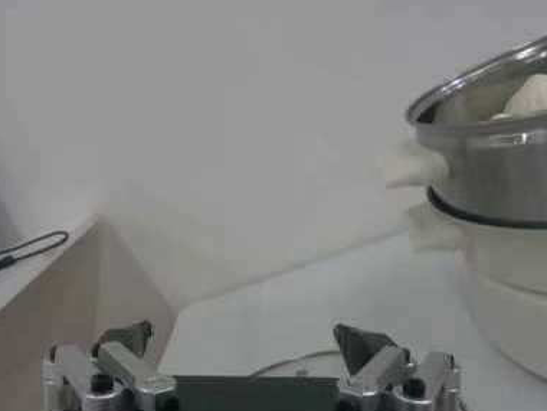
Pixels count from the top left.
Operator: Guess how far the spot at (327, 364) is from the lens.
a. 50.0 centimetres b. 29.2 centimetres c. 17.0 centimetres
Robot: a. 50.0 centimetres
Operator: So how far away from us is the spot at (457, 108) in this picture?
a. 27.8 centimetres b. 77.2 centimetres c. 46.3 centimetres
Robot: c. 46.3 centimetres
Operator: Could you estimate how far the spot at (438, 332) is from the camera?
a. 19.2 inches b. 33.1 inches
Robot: a. 19.2 inches
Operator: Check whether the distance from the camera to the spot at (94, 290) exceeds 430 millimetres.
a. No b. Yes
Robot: b. Yes
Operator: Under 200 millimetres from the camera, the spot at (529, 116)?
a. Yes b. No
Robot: b. No
